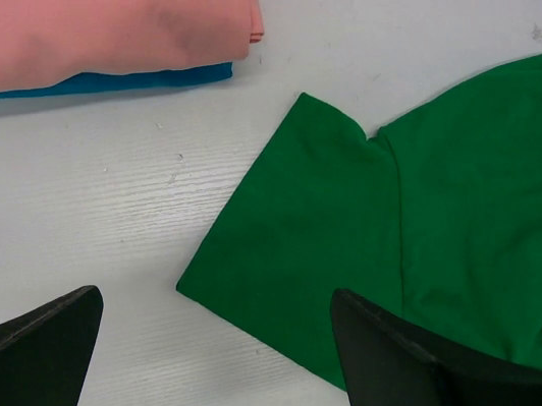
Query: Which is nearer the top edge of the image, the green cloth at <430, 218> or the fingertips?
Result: The green cloth at <430, 218> is closer to the top edge than the fingertips.
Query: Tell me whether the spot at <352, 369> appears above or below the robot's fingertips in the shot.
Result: In the shot, the spot at <352, 369> is below the robot's fingertips.
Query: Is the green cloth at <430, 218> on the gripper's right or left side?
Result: Easy: right.
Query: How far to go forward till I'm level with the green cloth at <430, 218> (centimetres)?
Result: It's 12.8 cm.
